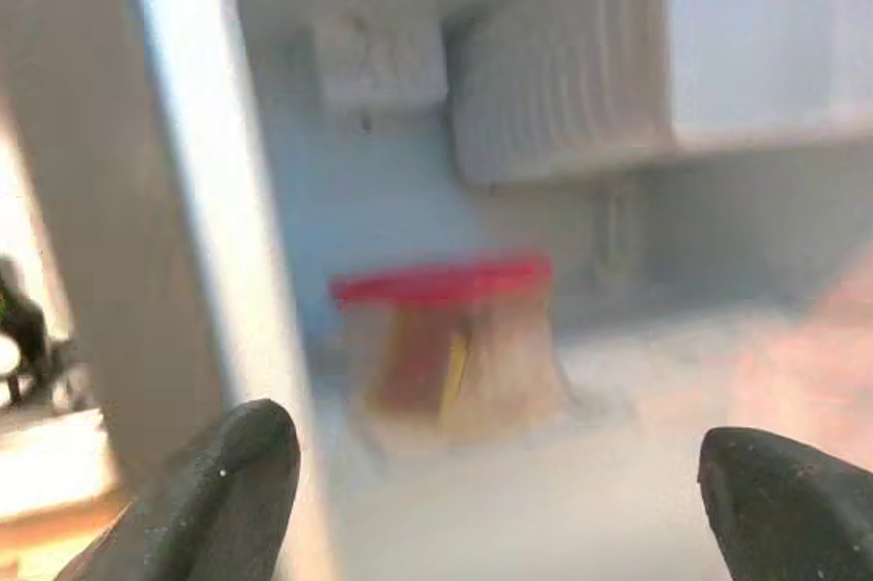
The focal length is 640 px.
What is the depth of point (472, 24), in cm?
39.4
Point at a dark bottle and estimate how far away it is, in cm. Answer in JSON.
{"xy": [2, 328], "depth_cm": 85.3}
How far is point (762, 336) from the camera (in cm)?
40.7
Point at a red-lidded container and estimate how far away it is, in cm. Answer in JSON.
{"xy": [450, 344], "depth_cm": 25.2}
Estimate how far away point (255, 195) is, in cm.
11.0
